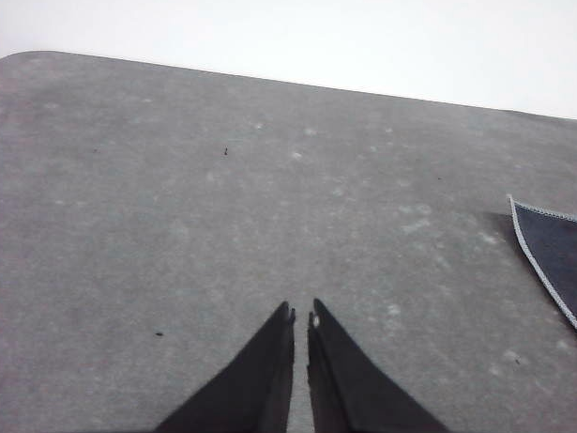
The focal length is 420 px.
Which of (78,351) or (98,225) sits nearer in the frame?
(78,351)

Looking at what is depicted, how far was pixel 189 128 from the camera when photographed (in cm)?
50.1

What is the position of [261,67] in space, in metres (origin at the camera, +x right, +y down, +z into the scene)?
(-0.044, -0.240, 0.686)

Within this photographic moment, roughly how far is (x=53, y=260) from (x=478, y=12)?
0.655m

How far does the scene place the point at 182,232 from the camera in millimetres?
338

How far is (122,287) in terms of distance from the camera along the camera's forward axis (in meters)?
0.281

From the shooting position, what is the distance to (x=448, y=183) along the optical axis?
1.531 ft

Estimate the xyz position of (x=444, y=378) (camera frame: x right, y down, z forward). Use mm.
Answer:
(92, 96, 251)

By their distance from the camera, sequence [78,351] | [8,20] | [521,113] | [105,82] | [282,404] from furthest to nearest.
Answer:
[521,113] > [8,20] > [105,82] > [78,351] > [282,404]

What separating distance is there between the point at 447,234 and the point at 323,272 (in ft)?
0.448

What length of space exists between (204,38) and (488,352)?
0.591 meters

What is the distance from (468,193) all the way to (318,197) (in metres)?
0.172

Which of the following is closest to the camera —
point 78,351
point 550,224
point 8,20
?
point 78,351

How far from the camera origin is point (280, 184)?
0.420 meters

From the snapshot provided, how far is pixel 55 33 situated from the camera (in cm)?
66.1

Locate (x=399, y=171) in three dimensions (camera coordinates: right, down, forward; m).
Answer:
(0.125, -0.051, 0.477)

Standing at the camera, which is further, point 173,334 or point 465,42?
point 465,42

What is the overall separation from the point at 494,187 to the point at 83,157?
431 millimetres

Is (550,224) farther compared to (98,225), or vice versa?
(550,224)

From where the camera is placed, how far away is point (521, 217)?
39.5 centimetres

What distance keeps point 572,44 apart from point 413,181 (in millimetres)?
437

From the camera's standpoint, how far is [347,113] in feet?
2.038

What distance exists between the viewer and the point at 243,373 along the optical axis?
0.086 m
